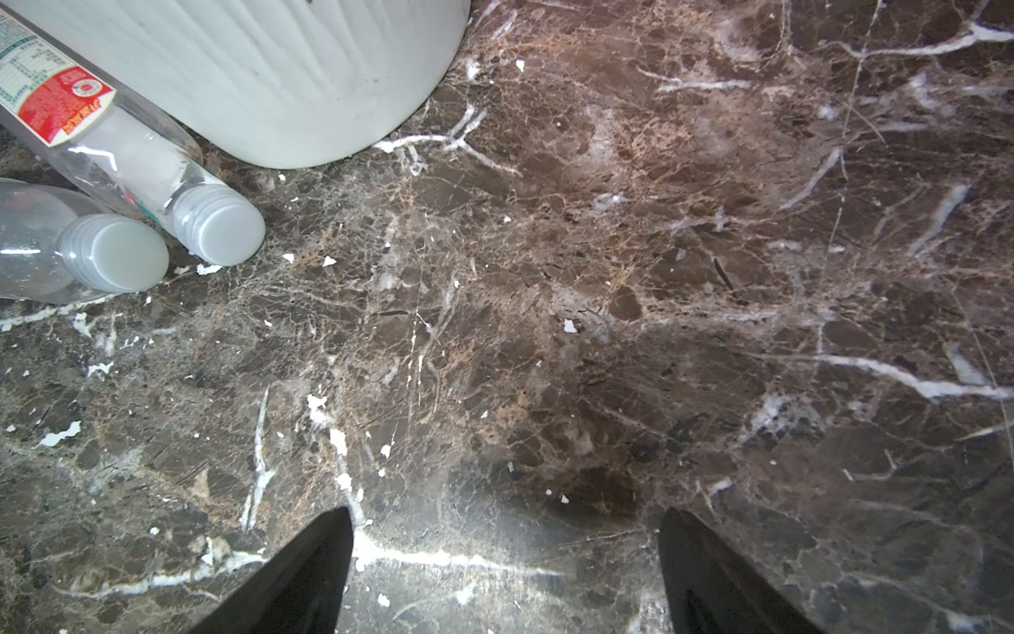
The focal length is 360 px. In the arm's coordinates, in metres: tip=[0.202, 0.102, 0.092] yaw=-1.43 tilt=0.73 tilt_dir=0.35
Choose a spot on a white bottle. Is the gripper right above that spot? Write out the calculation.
White bottle: pixel (82, 271)
Spot straight below the gripper: (530, 480)
Offset right in the picture ≈ -0.235 m
Offset up in the picture ≈ 0.102 m
Picture right, in the arm's axes = (cos(yaw), sin(yaw)) = (cos(-1.43), sin(-1.43)) = (0.140, -0.990)
Picture up, in the arm's axes = (-sin(yaw), cos(yaw)) = (0.990, 0.140)
Move = offset right * picture right + offset up * picture up = -0.235 * (0.140, -0.990) + 0.102 * (0.990, 0.140) = (0.068, 0.247) m
New position = tip + move = (0.202, 0.102) + (0.068, 0.247) = (0.270, 0.349) m
Distance to move = sqrt(0.068^2 + 0.247^2) = 0.256 m
Lined up (within 0.02 m)? 0.256 >= 0.02, so no
